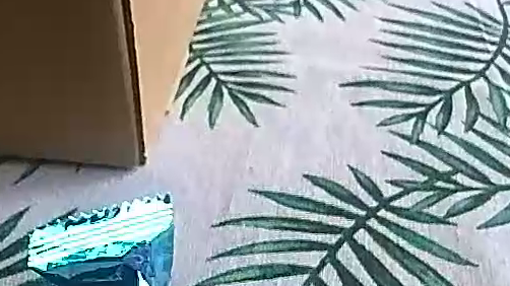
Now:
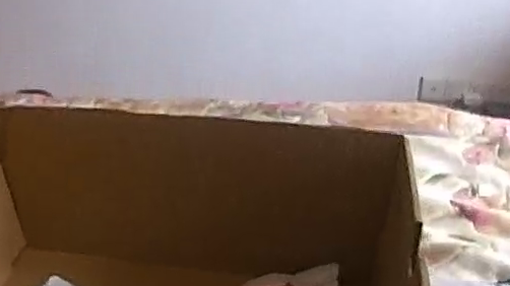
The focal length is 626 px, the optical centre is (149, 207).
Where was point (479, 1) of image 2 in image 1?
out of view
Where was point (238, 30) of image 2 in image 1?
out of view
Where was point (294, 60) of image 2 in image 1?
out of view
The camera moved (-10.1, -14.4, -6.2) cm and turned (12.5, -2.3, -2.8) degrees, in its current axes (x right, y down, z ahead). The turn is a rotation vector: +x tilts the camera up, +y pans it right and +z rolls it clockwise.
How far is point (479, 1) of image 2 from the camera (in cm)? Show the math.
In image 1: out of view, so can't triangulate
Depth by eye ≈ 174.5 cm
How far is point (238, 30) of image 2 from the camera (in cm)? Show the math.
In image 1: out of view, so can't triangulate
Depth by eye ≈ 204.9 cm
